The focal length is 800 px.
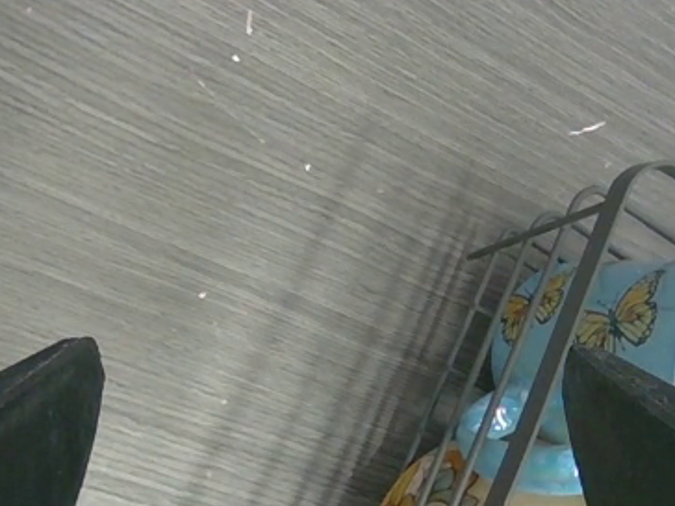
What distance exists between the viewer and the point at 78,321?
0.315 metres

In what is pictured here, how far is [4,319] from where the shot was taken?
0.999 ft

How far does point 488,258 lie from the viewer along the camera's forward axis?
391mm

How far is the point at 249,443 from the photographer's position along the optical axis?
1.115 feet

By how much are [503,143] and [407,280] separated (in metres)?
0.087

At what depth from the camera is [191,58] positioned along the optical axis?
1.106 ft

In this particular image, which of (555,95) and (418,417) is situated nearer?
(418,417)

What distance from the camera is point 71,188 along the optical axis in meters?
0.316

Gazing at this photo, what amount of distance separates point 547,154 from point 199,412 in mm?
215

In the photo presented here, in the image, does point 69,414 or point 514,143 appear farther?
point 514,143

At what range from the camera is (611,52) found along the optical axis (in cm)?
42.7

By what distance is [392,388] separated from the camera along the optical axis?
368 millimetres

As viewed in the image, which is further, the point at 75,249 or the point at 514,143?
the point at 514,143

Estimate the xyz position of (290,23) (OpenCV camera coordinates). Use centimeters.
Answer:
(-2.1, -10.2, 35.5)

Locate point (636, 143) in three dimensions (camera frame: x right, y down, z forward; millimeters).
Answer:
(162, -59, 432)

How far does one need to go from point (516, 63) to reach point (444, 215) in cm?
8.9

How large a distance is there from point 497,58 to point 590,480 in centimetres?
30.1

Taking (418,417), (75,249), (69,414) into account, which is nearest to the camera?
(69,414)

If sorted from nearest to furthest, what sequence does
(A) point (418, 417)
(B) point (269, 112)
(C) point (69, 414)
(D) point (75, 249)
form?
(C) point (69, 414), (D) point (75, 249), (B) point (269, 112), (A) point (418, 417)

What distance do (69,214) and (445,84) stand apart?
18.5 centimetres

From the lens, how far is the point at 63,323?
1.026 ft

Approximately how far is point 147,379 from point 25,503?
21.4cm

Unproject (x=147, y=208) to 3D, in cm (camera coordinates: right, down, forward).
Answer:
(-7.7, -1.8, 32.7)
